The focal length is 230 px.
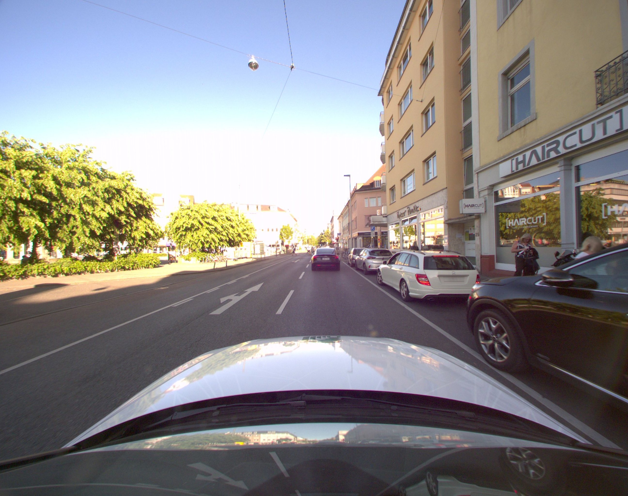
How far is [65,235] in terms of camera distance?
13.7 m

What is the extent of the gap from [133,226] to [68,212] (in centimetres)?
357

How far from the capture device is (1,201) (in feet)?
36.5

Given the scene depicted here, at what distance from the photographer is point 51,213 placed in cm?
1330

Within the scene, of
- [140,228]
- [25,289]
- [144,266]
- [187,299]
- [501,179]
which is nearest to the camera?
[187,299]

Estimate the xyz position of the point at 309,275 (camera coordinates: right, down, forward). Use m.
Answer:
(-0.48, 1.52, 12.75)

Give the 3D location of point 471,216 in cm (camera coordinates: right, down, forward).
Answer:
(670, -130, 1025)

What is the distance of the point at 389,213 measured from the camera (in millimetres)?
22807

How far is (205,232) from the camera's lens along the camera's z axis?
2437 centimetres

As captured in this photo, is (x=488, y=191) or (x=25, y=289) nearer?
(x=488, y=191)

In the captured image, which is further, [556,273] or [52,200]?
[52,200]

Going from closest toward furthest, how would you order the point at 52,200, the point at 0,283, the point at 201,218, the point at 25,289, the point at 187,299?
1. the point at 187,299
2. the point at 25,289
3. the point at 0,283
4. the point at 52,200
5. the point at 201,218

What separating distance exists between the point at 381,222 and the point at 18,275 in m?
25.2

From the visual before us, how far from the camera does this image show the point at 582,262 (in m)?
2.18

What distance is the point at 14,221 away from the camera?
39.3 feet

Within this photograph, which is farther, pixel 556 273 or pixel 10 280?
pixel 10 280

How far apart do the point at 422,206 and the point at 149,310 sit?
15.3 meters

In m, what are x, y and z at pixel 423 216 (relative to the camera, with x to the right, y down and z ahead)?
(7.21, -2.05, 16.07)

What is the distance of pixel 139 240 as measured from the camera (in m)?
18.6

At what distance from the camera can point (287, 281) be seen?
34.6 feet

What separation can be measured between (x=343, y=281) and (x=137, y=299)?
7.53 meters

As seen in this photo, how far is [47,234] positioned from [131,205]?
214 inches

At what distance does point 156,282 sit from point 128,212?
803 cm
